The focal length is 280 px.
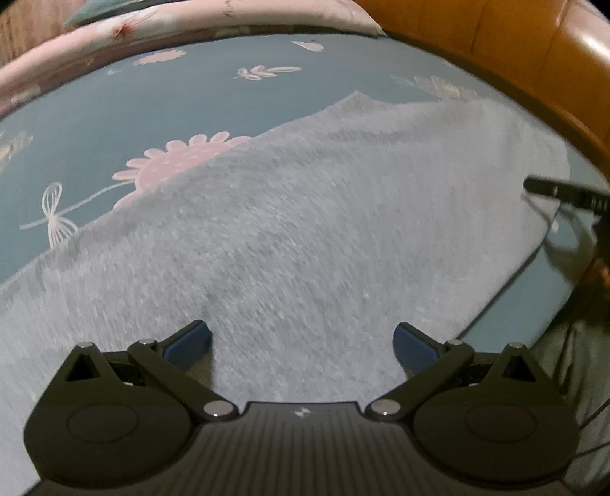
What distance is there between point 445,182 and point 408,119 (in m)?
0.108

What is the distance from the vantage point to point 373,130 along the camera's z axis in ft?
0.875

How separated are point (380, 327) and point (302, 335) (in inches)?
1.78

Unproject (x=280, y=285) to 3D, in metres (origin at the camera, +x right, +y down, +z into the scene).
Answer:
(-0.013, 0.016, 0.164)

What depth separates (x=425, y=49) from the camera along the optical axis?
75.9cm

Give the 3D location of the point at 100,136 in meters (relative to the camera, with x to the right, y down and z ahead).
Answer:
(-0.264, -0.158, 0.276)

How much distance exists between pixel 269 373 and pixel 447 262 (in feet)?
0.464

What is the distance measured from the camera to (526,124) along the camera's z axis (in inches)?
12.97

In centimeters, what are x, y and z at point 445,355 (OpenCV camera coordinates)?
(5.0, 3.4, 8.5)

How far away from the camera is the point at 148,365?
0.254 ft

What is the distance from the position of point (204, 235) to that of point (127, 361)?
110 millimetres

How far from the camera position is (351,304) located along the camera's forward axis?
162mm

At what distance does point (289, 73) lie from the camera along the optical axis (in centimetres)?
41.7

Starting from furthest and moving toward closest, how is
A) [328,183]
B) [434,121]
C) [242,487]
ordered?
1. [434,121]
2. [328,183]
3. [242,487]

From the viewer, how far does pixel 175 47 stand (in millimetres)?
605

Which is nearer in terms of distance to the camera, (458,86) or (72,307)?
(72,307)

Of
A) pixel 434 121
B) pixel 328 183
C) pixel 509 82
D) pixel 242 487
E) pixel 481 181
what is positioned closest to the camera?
pixel 242 487

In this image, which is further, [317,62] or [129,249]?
[317,62]

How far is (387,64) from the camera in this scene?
53.7cm

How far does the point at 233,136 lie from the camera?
27.1cm

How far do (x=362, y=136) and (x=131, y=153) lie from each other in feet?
0.801

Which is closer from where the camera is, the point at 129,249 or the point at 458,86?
the point at 129,249

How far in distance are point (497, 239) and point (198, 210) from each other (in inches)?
9.52
